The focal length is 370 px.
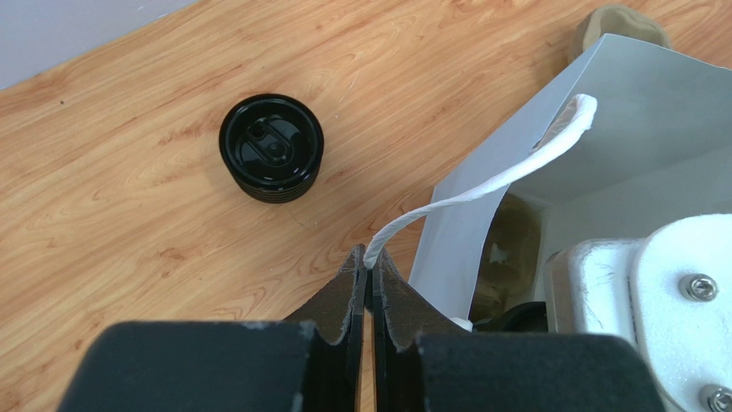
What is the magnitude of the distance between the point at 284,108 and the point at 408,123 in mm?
152

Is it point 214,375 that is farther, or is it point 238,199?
point 238,199

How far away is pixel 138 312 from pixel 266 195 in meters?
0.172

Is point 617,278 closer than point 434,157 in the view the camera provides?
Yes

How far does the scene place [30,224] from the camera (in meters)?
0.359

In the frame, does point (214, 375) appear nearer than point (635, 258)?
Yes

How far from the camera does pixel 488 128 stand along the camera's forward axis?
442 mm

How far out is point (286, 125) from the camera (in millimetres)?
351

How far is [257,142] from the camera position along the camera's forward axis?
1.112 ft

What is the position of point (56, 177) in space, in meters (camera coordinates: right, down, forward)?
(-0.317, -0.032, 0.370)

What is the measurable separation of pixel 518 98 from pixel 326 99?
0.235 meters

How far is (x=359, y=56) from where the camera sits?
43.8cm

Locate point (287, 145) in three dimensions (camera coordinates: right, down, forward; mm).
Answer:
(-78, -60, 348)

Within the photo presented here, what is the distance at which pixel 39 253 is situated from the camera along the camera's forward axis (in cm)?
35.6

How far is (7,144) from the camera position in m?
0.370

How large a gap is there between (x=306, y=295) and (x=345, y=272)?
284 mm

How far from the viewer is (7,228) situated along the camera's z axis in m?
0.356
